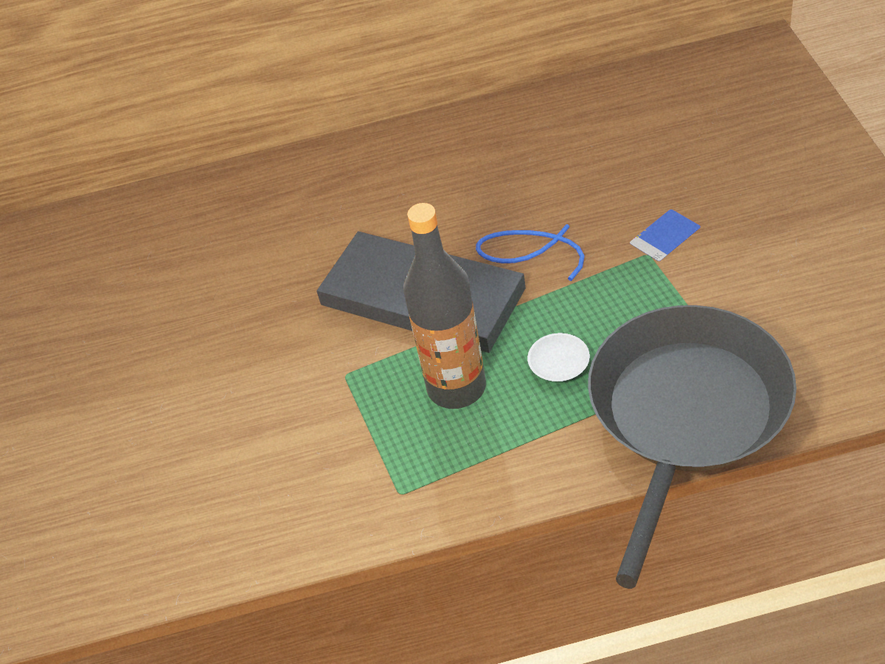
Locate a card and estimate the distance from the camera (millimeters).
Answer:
(664, 234), 1639 millimeters

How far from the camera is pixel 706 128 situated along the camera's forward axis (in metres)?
1.768

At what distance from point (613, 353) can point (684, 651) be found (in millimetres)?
501

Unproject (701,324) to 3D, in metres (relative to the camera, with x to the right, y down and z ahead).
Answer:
(0.322, -0.009, 1.495)

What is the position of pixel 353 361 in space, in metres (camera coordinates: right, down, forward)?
(-0.116, 0.039, 1.567)

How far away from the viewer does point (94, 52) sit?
1685mm

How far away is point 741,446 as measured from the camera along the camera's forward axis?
1.398m

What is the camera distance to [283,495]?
1.446m

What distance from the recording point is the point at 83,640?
1355 mm

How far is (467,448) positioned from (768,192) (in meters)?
0.577

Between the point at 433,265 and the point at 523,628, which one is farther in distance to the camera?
the point at 523,628

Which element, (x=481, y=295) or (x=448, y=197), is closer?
(x=481, y=295)

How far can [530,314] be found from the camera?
1578 mm

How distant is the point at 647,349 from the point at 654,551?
613mm

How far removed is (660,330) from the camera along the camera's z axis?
1.502 m

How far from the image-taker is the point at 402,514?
140.6 cm

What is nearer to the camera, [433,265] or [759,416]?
[433,265]

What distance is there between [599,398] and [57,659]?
2.269 ft
